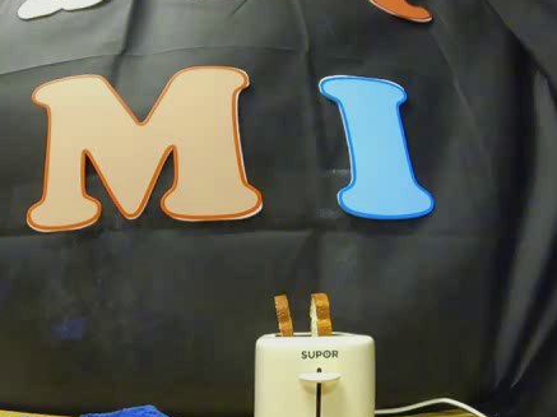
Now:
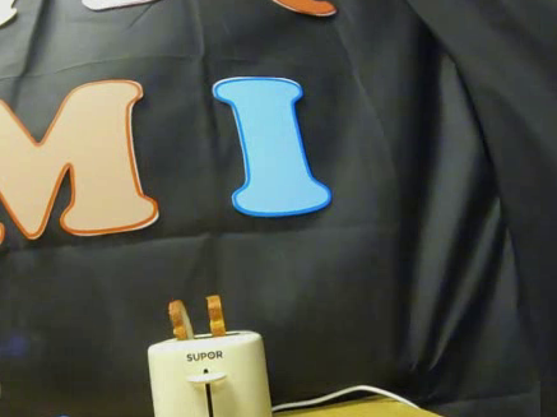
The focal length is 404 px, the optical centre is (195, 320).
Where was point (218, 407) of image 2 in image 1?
[326, 408]
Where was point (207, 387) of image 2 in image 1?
[318, 386]
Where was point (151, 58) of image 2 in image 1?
[254, 47]
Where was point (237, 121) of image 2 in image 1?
[343, 119]
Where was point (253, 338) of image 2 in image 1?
[365, 340]
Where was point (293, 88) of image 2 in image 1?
[397, 91]
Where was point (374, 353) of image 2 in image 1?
[462, 366]
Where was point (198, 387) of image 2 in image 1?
[308, 385]
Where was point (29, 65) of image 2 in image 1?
[129, 45]
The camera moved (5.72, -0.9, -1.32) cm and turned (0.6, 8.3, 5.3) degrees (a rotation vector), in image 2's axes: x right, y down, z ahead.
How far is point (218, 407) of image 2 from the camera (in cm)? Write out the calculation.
Match in image 1: (326, 408)
Lens distortion: too large to triangulate
Depth by eye ~ 39.7 cm
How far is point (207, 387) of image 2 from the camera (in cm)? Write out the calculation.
Match in image 1: (318, 386)
Lens distortion: too large to triangulate
Depth by eye ~ 39.6 cm
